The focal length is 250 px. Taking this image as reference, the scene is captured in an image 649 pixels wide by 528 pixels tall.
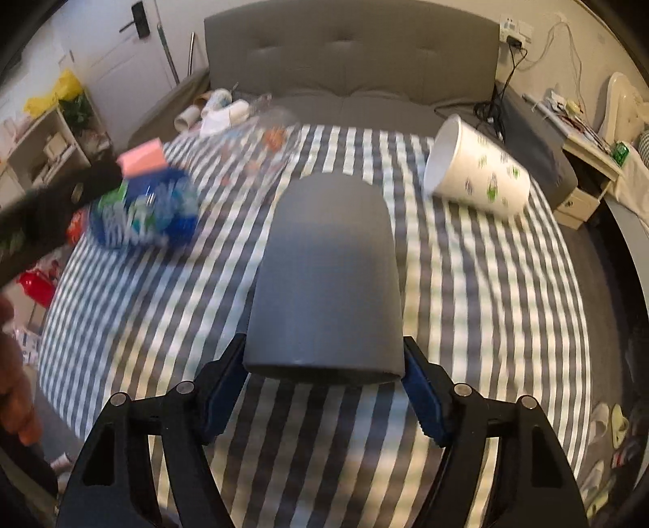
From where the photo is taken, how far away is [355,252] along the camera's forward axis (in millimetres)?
99

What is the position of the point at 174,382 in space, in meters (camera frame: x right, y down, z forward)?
(-0.102, 0.074, 0.136)

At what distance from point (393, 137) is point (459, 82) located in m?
0.78

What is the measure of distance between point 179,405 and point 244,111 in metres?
0.90

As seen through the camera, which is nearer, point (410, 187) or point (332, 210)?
point (332, 210)

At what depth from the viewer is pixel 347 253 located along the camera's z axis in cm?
9.8

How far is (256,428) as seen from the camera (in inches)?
4.83

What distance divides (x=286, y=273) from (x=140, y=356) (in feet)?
0.48

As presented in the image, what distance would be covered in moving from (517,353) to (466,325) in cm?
5.0

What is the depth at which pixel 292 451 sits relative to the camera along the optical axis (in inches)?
4.55

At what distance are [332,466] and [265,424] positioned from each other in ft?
0.15

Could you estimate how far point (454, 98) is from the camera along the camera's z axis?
67.7 cm

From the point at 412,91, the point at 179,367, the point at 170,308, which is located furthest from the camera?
the point at 412,91

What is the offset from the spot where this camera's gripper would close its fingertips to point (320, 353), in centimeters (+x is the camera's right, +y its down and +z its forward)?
(-0.2, -1.2, -5.4)

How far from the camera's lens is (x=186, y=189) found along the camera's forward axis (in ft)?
0.59

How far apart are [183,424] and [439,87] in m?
1.06

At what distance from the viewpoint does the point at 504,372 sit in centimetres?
12.5

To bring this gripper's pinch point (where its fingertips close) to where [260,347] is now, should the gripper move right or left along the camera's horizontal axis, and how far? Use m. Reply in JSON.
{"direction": "left", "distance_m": 0.024}

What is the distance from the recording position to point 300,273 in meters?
0.09

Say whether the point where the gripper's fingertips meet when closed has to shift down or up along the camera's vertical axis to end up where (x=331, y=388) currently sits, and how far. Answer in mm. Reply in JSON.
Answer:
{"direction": "down", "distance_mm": 30}

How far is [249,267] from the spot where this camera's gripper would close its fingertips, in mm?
84

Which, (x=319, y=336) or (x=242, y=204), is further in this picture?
(x=242, y=204)

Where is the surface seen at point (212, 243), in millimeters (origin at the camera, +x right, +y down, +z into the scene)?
(-93, -25, 192)

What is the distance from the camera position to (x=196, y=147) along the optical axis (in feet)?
0.90

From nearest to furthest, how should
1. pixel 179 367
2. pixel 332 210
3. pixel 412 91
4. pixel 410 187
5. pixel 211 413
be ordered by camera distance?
pixel 211 413 → pixel 332 210 → pixel 179 367 → pixel 410 187 → pixel 412 91

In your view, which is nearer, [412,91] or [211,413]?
[211,413]

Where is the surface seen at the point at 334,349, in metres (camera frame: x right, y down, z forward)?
(0.003, 0.024, 0.076)
